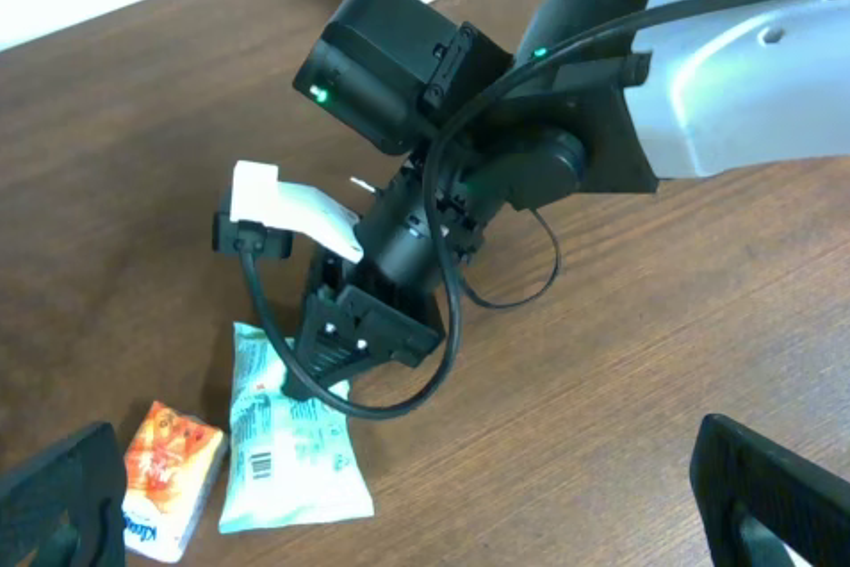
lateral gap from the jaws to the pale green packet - left by 6 cm
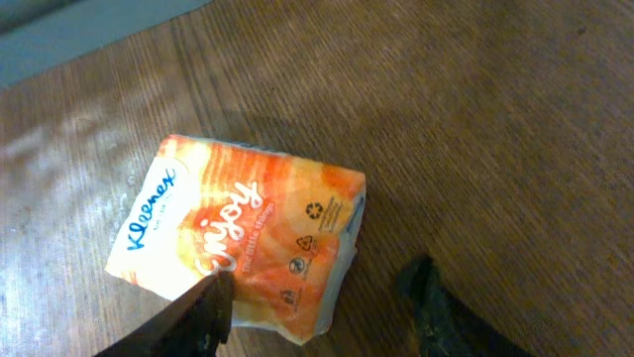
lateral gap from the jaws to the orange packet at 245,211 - left by 2 cm
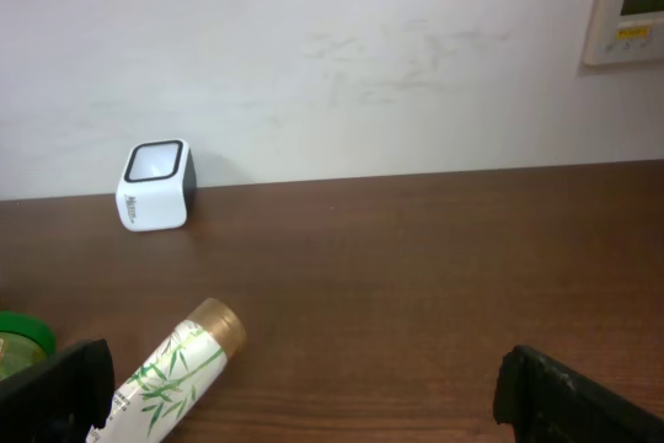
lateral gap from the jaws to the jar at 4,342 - left by 21 cm
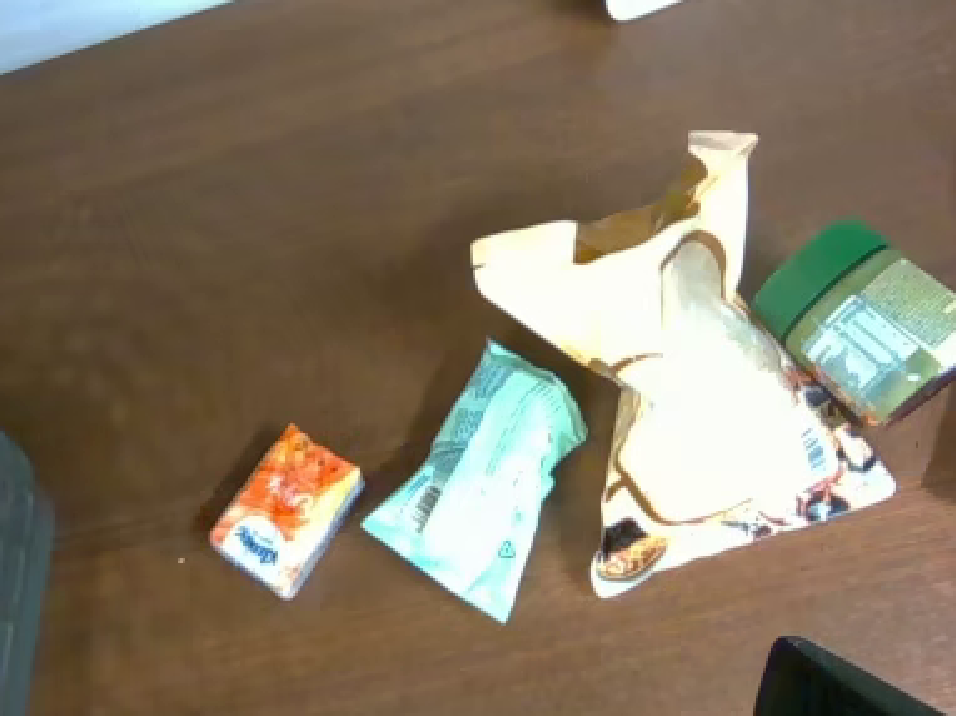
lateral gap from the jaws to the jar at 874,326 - right by 23 cm
